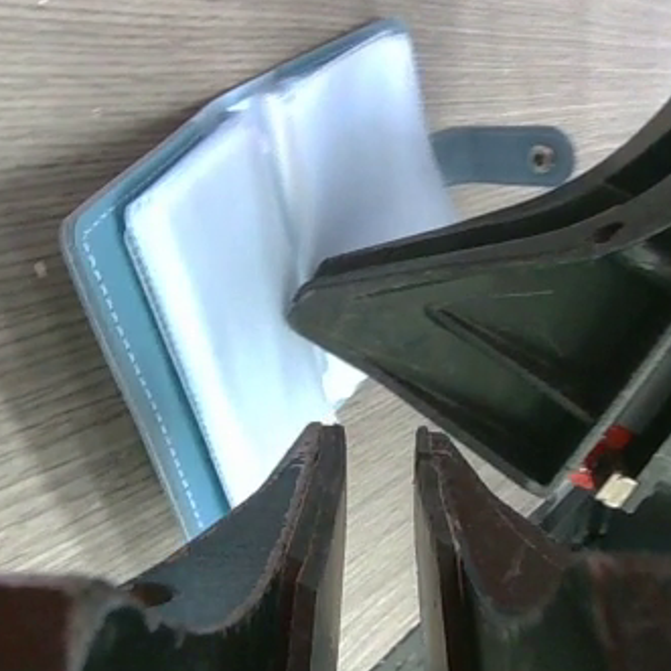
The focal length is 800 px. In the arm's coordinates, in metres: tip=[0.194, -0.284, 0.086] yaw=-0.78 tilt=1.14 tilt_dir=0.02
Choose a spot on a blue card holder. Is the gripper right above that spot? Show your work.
Blue card holder: at (315, 163)
Spot straight below the gripper: (164, 405)
Gap right in the image ≈ 0.058 m
Gap up in the image ≈ 0.057 m
Image right, in the arm's axes = (cos(yaw), sin(yaw)) = (cos(-0.78), sin(-0.78)) = (0.711, -0.703)
Image up, in the arm's axes = (-sin(yaw), cos(yaw)) = (0.703, 0.711)
Move = gap right × image right + gap up × image up = 0.058 × (0.711, -0.703) + 0.057 × (0.703, 0.711) = (0.081, 0.000) m
New position = tip + move = (0.194, -0.284) + (0.081, 0.000) = (0.275, -0.284) m
Distance to move = √(0.081² + 0.000²) = 0.081 m
Lined up (within 0.02 m)? 0.081 ≥ 0.02, so no
